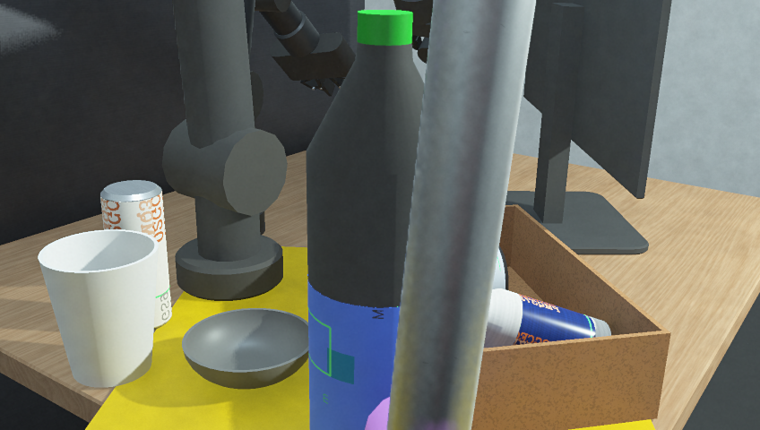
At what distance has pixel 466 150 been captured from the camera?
1.049 ft

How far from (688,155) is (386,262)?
3294 millimetres

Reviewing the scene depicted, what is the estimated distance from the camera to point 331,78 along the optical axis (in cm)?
118.6

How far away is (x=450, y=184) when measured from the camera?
32.6cm

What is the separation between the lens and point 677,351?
709 millimetres

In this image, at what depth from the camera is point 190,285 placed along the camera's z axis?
78.5 cm

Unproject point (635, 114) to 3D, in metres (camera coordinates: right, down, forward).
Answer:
(0.247, -0.097, 0.749)

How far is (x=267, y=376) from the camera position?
1.982 feet

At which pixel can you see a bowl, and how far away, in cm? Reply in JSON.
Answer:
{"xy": [247, 347], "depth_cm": 68.6}

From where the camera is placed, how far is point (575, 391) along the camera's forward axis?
577 millimetres

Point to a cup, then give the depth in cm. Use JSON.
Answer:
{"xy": [104, 303], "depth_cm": 59.7}

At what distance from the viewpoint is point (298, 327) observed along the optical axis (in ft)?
2.23

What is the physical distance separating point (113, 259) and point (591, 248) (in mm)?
542

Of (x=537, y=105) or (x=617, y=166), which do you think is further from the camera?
(x=537, y=105)

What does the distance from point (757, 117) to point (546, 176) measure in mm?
2710

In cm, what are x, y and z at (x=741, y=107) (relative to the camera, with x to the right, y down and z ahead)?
(153.3, -45.8, 328.5)

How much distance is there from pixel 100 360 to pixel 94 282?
7.3 cm

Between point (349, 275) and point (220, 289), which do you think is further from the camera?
point (220, 289)

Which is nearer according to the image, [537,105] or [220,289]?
[220,289]
